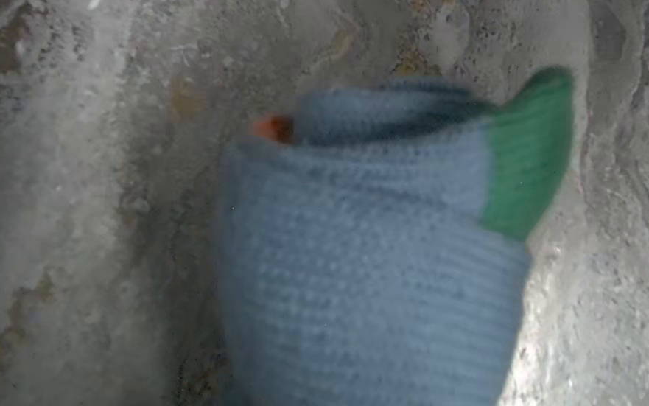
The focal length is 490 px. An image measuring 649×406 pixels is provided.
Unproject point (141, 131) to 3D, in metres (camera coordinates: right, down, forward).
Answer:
(-0.036, -0.014, 0.107)

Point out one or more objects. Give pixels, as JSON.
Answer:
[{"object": "blue sock", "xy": [365, 285]}]

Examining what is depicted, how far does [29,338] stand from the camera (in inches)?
4.12

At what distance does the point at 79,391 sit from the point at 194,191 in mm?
40

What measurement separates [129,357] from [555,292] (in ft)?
0.303

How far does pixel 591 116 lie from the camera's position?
114mm

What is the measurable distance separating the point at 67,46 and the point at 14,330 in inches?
2.03

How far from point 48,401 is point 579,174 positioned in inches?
4.72

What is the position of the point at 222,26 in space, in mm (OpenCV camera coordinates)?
(-21, -36, 108)

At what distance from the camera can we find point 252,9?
4.27 inches

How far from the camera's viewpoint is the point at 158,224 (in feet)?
0.350

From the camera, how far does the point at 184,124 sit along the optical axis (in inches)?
4.23

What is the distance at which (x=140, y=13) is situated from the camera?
0.351ft

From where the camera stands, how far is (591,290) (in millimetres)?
115

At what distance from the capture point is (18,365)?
0.104 metres
